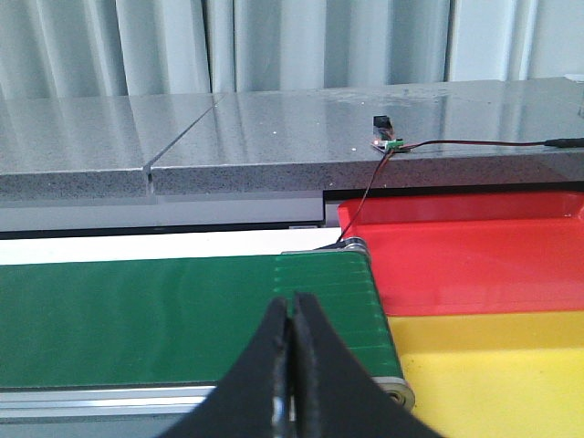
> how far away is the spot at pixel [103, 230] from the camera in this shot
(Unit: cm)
62.7 cm
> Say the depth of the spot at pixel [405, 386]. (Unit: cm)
25.9 cm
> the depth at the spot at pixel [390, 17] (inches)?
43.4 in
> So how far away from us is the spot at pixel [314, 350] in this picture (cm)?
8.5 cm
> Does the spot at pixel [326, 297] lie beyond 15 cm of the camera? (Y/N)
Y
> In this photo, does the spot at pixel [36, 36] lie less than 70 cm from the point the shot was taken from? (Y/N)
N
